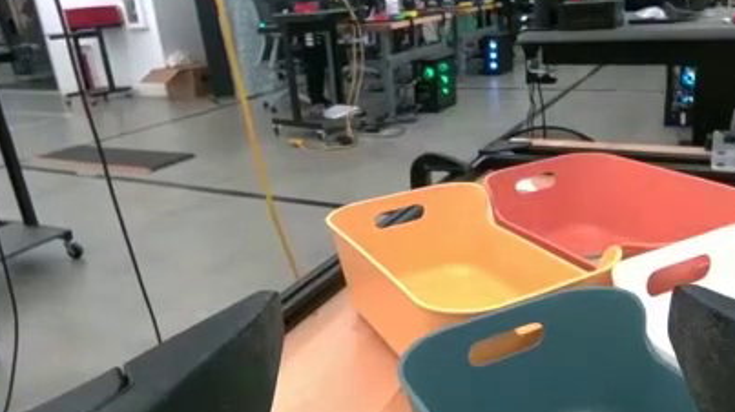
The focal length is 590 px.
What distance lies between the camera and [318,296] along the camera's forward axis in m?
0.546

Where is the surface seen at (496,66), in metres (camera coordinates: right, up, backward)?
(1.004, 1.077, -4.488)

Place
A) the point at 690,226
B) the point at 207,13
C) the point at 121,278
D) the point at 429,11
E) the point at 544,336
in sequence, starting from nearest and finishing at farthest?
the point at 544,336 → the point at 690,226 → the point at 121,278 → the point at 429,11 → the point at 207,13

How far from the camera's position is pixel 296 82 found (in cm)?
389.5

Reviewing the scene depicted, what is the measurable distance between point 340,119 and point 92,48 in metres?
2.789

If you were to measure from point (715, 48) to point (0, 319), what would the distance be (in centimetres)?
218.9

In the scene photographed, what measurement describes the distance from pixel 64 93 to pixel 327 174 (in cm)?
325.1

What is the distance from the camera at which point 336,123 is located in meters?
3.583

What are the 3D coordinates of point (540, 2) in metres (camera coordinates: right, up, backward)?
(0.236, 0.276, -0.781)

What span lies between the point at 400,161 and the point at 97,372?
177.7cm

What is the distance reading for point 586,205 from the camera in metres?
0.590

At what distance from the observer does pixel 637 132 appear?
7.900 ft

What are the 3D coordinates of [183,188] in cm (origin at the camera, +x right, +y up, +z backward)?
(-91.4, 8.7, -304.2)

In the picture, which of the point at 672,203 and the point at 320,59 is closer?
the point at 672,203

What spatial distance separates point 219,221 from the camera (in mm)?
2591

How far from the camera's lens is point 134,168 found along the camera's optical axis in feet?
11.384

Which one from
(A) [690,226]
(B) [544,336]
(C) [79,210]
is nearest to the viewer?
(B) [544,336]

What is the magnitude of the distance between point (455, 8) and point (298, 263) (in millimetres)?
2676

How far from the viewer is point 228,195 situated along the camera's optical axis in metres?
2.895

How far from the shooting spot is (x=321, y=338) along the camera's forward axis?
0.476 meters

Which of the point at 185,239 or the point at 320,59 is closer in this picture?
the point at 185,239

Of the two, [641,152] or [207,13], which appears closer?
[641,152]

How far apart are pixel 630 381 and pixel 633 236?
0.875ft
